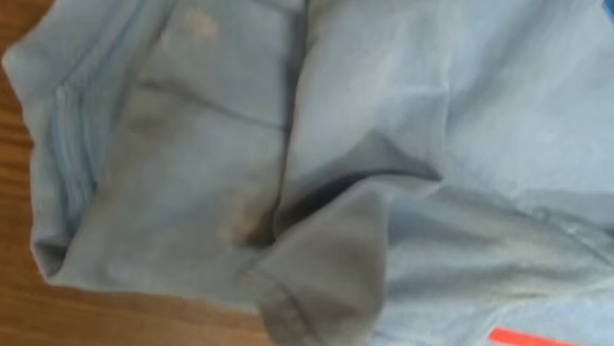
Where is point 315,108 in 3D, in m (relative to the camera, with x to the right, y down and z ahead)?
(0.004, -0.023, 0.172)

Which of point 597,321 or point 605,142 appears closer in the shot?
point 605,142

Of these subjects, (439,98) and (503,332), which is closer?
(439,98)

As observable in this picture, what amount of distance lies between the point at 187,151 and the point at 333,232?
0.063m

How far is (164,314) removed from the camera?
207 mm

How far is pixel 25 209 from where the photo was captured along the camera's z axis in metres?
0.194

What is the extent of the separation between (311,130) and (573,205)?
111mm

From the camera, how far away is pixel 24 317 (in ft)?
0.682

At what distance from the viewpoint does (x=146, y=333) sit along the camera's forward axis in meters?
0.210

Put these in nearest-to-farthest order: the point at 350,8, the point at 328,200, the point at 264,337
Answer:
the point at 350,8 < the point at 328,200 < the point at 264,337

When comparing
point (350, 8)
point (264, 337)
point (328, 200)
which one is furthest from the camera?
point (264, 337)

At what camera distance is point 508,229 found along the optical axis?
185 mm

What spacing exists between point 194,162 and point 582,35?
14.9cm

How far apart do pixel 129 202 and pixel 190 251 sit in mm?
30

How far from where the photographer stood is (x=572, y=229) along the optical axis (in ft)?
0.609

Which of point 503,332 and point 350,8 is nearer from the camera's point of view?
point 350,8

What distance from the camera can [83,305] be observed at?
0.677 feet

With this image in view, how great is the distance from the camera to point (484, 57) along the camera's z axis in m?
0.171

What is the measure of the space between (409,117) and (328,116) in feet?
0.099

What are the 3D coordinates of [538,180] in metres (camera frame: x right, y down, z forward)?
(0.092, 0.003, 0.181)

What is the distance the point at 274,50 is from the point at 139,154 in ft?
0.209

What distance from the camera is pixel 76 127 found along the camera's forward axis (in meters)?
0.183

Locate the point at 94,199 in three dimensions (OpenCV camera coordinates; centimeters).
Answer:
(-8.1, 1.0, 18.9)
